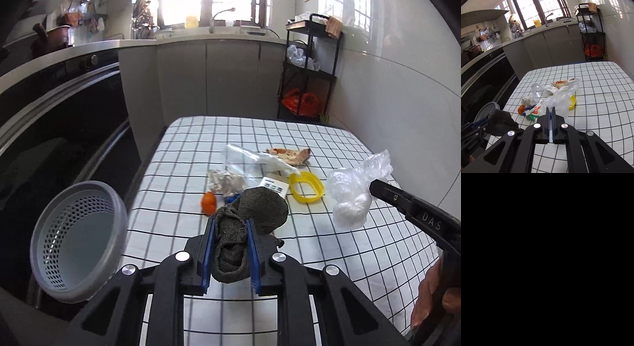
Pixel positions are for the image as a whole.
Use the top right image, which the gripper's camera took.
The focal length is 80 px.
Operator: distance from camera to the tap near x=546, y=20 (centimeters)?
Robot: roughly 124.9cm
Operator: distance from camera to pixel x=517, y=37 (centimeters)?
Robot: roughly 139.3cm
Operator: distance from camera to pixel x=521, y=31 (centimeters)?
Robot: roughly 144.5cm
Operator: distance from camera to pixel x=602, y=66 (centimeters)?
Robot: roughly 41.3cm
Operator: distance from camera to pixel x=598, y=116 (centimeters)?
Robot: roughly 21.2cm
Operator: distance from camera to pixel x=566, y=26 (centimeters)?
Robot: roughly 89.1cm
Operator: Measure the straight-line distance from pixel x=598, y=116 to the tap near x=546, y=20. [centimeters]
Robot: roughly 175.8cm
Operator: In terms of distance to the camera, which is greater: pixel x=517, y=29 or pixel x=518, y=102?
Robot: pixel x=517, y=29
